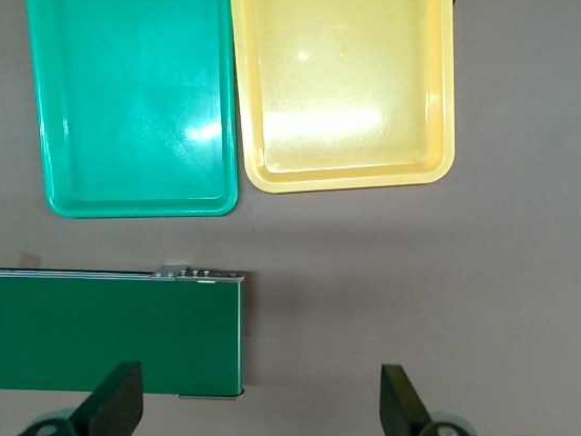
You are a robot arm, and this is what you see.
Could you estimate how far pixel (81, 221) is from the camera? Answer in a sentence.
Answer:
I'd estimate 55.7 centimeters.
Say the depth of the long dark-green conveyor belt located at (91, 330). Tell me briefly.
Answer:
Depth: 50.2 centimeters.
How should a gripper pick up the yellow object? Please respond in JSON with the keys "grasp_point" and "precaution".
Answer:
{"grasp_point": "the raised rim along the near edge", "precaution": "grip gently and keep it level so that the thin plastic does not flex or tip"}
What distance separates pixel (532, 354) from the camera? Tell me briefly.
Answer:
Somewhere near 56.5 centimeters.
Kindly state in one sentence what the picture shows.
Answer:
The picture shows a grey surface holding a green tray, a yellow tray and part of a dark-green belt with metal edging, with two dark gripper fingers at the bottom.
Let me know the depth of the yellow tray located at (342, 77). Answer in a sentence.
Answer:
I'd estimate 52.7 centimeters.
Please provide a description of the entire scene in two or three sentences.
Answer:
Two shallow plastic trays, one green and one yellow, lie side by side on a plain grey surface, and both appear empty. Below the green tray, a dark-green conveyor-like belt with metal edging extends in from the left. Two dark gripper fingers are visible at the bottom edge of the view.
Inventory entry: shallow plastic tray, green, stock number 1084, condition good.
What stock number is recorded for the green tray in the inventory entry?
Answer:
Stock number 1084
